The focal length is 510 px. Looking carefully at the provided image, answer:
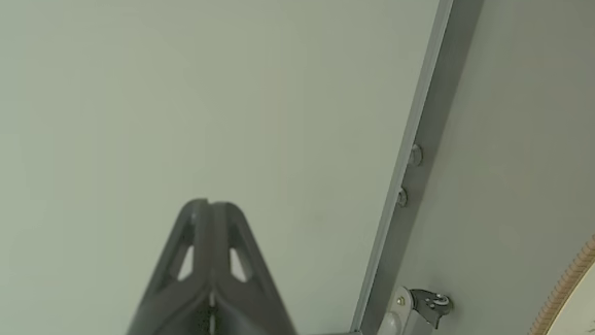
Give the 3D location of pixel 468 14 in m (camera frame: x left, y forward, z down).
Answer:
(-0.243, 0.798, -0.220)

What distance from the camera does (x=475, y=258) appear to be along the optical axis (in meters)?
0.82

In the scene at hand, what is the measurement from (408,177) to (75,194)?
0.60 meters

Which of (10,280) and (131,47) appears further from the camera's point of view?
(10,280)

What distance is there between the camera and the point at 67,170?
707 mm

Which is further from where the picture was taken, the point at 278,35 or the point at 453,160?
the point at 453,160

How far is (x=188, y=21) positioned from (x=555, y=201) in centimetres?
50.2

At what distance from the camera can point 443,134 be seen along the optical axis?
2.903 ft

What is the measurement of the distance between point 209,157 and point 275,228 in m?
0.19

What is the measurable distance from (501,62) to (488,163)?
0.14m

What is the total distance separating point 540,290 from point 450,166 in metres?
0.24

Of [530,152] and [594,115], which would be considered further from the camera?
[530,152]

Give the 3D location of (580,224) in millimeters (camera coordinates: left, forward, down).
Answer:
(-313, 640, 64)

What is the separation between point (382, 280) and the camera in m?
1.06

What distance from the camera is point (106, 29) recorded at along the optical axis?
63.1cm

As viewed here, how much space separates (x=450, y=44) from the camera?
827 mm

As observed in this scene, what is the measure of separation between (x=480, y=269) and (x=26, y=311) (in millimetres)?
741

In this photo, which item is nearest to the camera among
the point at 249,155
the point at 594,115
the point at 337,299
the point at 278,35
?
the point at 594,115

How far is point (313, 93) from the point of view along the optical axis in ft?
2.50

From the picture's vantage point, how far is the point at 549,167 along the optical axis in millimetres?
679

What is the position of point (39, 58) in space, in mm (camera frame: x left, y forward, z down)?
(335, 617, -144)

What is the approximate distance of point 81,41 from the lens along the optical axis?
0.63 metres

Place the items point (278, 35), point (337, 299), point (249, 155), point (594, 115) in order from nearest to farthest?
point (594, 115), point (278, 35), point (249, 155), point (337, 299)
